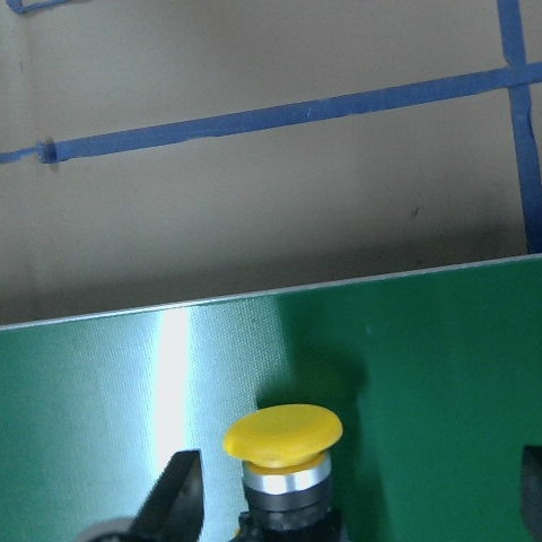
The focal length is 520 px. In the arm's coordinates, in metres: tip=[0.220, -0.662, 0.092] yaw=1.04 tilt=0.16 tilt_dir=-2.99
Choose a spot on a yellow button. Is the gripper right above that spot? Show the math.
Yellow button: pixel (286, 435)
Where the gripper would land: (361, 437)
Error right in the picture ≈ -0.024 m
Error up in the picture ≈ 0.007 m
Picture right, in the arm's axes = (cos(yaw), sin(yaw)) = (cos(1.04), sin(1.04)) = (0.506, 0.862)
Picture up, in the arm's axes = (-sin(yaw), cos(yaw)) = (-0.862, 0.506)
Move = error right · picture right + error up · picture up = -0.024 · (0.506, 0.862) + 0.007 · (-0.862, 0.506) = (-0.018, -0.017) m
Goal = tip + move = (0.220, -0.662) + (-0.018, -0.017) = (0.202, -0.679) m
Distance to move = √((-0.018)² + (-0.017)²) = 0.025 m
Lined up (within 0.02 m)? 0.025 ≥ 0.02, so no
